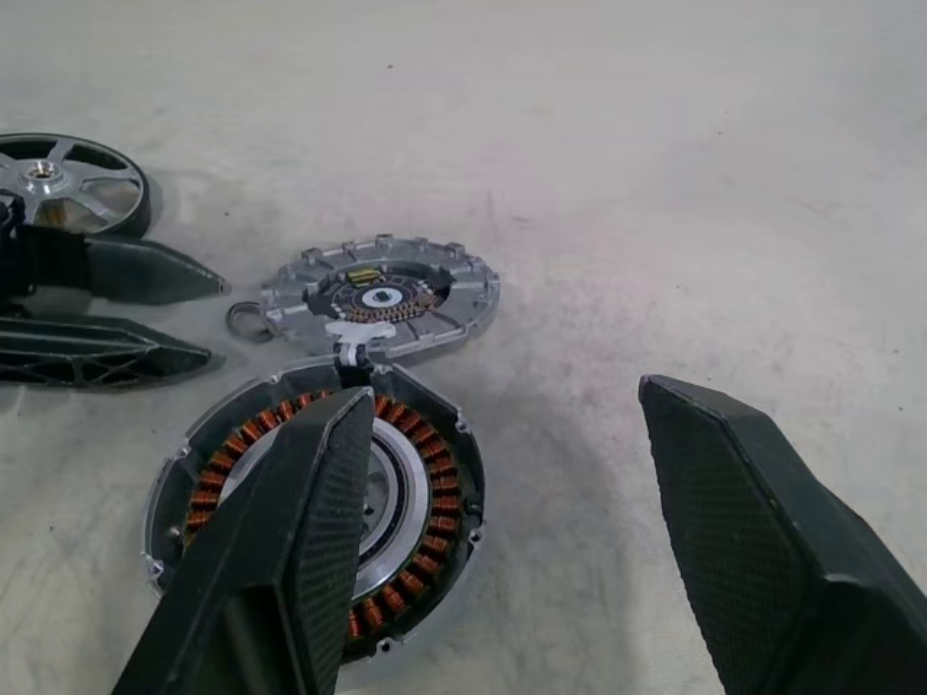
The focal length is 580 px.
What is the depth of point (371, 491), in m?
0.165
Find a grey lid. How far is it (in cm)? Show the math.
Location: (420, 285)
Edges: (265, 287), (496, 307)
Apparent span = sqrt((496 - 265)^2 + (307 - 287)^2) = 232 px
Physical span ≈ 9.2 cm
Distance from the camera = focal length * physical span / apparent span = 580 * 9.2 / 232 = 23.0 cm
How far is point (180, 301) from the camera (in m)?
0.244
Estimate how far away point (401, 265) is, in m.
0.247
